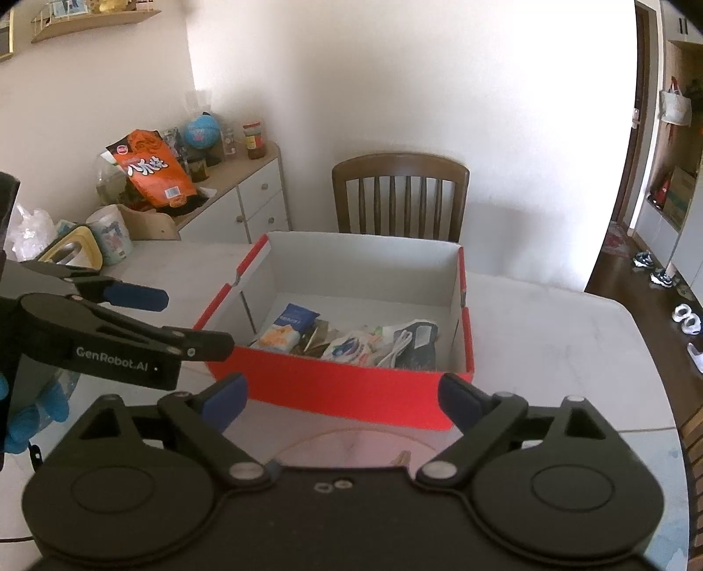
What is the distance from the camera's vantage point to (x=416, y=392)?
0.924ft

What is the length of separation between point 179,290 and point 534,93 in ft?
3.686

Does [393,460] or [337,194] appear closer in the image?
[393,460]

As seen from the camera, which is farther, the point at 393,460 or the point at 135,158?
the point at 135,158

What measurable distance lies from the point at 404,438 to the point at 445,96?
39.16 inches

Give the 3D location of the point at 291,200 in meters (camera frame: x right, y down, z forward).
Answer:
(-0.211, -0.407, 1.279)

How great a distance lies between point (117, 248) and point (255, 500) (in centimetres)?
81.6

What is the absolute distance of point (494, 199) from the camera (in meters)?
1.039

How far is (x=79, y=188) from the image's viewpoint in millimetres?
658

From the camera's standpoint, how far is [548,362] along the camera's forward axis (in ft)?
1.240

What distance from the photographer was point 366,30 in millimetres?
772

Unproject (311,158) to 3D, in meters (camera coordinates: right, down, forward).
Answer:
(-0.120, -0.530, 1.136)

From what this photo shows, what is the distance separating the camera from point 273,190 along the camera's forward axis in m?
1.146

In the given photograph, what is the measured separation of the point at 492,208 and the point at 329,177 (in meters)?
0.615

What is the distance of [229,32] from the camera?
84.0 centimetres

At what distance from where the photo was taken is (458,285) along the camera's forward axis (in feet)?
1.201

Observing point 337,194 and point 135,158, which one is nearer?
point 135,158

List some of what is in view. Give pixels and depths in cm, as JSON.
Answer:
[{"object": "white sideboard", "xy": [246, 198], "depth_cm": 98.5}, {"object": "orange snack bag", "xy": [154, 169], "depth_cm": 63.8}]
